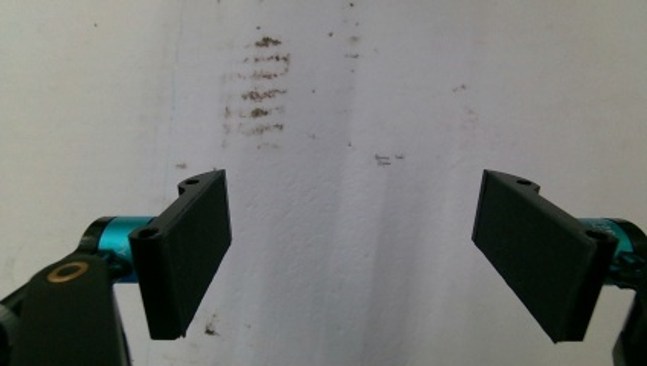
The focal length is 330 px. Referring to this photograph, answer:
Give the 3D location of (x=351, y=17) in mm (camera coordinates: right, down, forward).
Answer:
(17, -99, 198)

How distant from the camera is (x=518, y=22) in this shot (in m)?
0.181

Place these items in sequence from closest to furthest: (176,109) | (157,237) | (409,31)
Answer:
(157,237) < (409,31) < (176,109)

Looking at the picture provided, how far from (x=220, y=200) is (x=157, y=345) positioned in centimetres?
15.2

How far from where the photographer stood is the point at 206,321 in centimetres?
19.9

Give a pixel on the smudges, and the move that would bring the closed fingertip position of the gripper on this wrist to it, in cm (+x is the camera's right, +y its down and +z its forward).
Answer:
[258,84], offset (-5.0, -6.9, 9.2)

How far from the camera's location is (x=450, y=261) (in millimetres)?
177

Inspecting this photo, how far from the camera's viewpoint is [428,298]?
17.8cm

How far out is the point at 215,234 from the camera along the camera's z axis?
9.8 cm

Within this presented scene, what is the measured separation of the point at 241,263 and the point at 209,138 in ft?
0.263

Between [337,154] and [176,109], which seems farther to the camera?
[176,109]

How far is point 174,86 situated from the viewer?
0.215 m

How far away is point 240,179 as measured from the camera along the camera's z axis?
20.2cm

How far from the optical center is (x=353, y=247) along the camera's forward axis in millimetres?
187

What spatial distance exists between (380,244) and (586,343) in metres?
0.111

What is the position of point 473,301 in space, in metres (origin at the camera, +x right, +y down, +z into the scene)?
(0.079, 0.062, 0.174)

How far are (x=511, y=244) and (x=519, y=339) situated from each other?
4.43 inches

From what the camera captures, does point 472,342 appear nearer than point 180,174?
Yes
